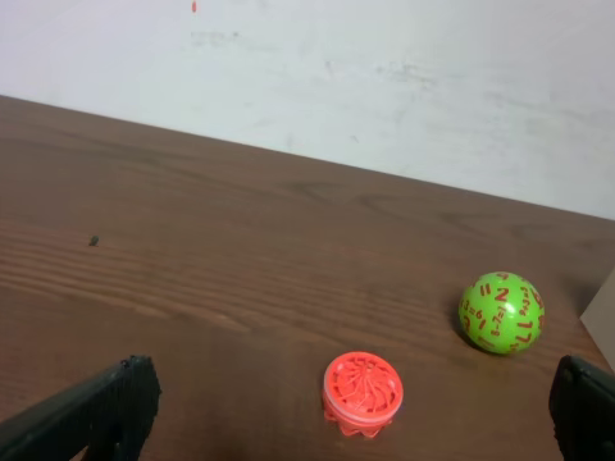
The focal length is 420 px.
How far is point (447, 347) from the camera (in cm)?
34.4
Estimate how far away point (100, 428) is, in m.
0.078
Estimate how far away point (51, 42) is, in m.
0.514
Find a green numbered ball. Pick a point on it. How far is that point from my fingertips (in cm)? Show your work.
Where the fingertips would meet: at (343, 378), depth: about 9.5 cm
Green numbered ball: at (502, 305), depth: about 31.6 cm
Forward = object depth - fingertip depth = 31.6 - 9.5 = 22.1 cm
Right of the fingertips: about 11.9 cm
Down from the fingertips: about 2.3 cm
Straight-line distance = sqrt(forward^2 + right^2 + down^2) = sqrt(22.1^2 + 11.9^2 + 2.3^2) = 25.2 cm
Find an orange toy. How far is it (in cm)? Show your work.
Position in the image: (363, 392)
Opposite edges: (363, 352), (363, 433)
Size in pixels = 433 - 352 = 81 px
Real size: about 5.2 cm
Distance from the camera = focal length * real size / size in pixels = 420 * 5.2 / 81 = 27.0 cm
